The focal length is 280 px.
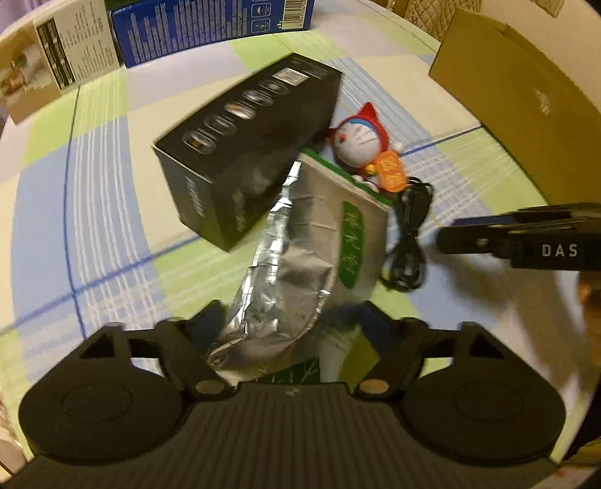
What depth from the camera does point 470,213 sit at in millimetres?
229

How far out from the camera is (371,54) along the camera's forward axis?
1.107ft

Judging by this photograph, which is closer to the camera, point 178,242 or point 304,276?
point 304,276

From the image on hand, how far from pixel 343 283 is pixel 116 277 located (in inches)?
6.07

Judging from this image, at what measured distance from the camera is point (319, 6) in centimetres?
41.9

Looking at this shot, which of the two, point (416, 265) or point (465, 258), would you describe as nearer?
point (416, 265)

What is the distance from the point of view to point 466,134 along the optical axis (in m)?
0.28

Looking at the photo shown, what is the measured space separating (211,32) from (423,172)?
12.65 inches

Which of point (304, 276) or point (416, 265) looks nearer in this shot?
point (304, 276)

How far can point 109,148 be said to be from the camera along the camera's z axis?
0.710ft

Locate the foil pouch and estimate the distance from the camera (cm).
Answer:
(300, 263), 14.2 cm

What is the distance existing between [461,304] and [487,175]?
0.547 ft

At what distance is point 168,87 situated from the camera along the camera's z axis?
26.0cm

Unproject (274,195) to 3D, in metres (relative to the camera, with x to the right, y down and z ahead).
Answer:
(-0.013, -0.030, 0.194)

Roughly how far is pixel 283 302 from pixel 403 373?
7.7 cm

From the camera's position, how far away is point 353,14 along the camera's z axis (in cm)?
41.9

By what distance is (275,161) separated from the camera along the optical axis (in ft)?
0.54

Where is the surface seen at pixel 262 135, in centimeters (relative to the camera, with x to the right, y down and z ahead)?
(-1.6, -5.3, 13.7)
